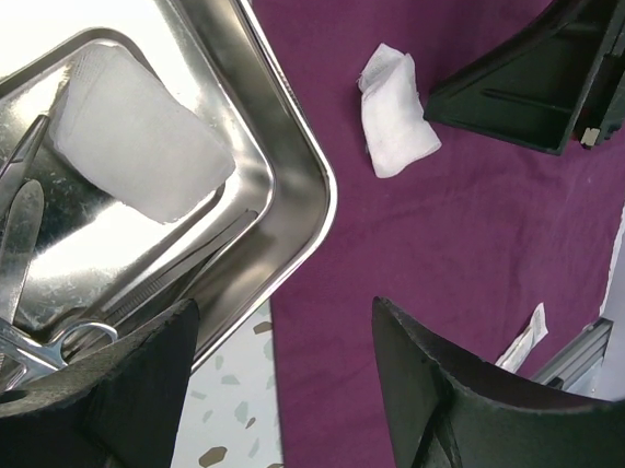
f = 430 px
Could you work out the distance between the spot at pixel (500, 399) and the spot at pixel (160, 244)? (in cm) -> 17.7 centimeters.
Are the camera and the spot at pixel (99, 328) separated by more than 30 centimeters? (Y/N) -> N.
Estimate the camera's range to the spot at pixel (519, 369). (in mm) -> 545 millimeters.
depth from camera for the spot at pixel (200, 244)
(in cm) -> 22.2 centimeters.
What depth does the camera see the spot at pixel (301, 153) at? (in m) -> 0.203 meters.
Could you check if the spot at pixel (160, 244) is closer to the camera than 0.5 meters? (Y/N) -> Y.
